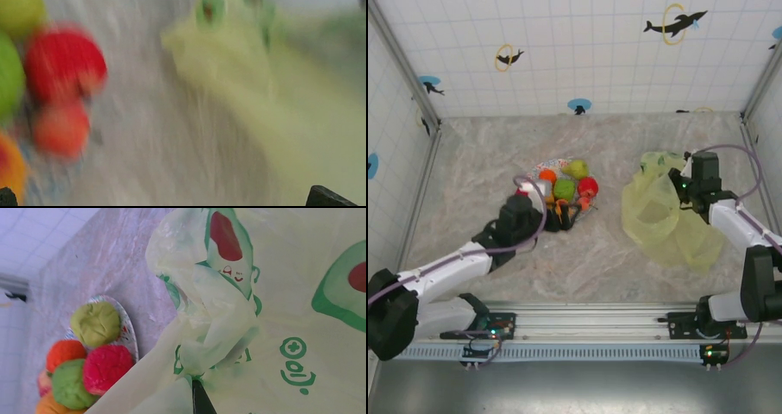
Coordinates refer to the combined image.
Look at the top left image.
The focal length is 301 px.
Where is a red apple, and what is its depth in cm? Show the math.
Pixel: (67, 64)
Edges: (58, 27), (71, 100)
Span in pixels = sqrt((71 - 58)**2 + (100 - 27)**2) = 74 px
Actual span ~ 5.9 cm
Depth = focal length * actual span / span in pixels = 301 * 5.9 / 74 = 24.0 cm
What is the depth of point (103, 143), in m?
0.280
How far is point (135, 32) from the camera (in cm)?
38.8
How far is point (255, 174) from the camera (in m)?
0.379
